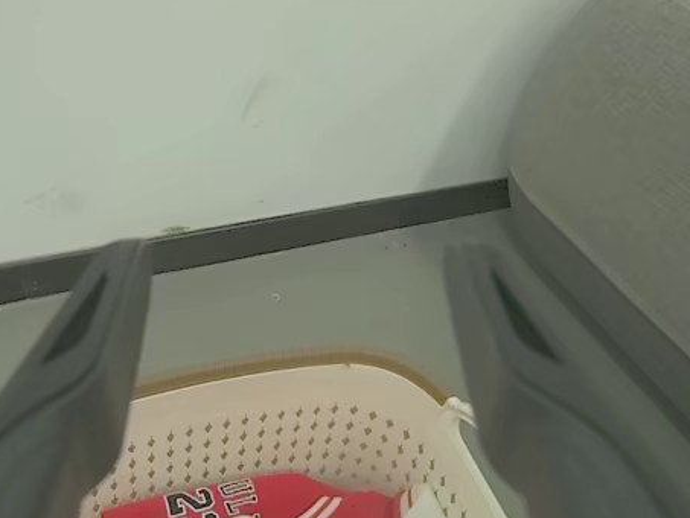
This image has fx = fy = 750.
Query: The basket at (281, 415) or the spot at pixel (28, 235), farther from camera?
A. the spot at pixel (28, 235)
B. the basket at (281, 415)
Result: A
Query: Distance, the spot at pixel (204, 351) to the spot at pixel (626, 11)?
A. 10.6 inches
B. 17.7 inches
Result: B
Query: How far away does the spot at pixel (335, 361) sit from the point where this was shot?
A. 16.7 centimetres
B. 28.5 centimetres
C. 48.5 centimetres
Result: C
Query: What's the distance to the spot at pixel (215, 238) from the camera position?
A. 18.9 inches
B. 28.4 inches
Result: B
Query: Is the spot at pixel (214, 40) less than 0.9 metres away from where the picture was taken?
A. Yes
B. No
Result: A
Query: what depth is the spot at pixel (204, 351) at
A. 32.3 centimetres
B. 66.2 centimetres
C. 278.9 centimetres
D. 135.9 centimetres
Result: B
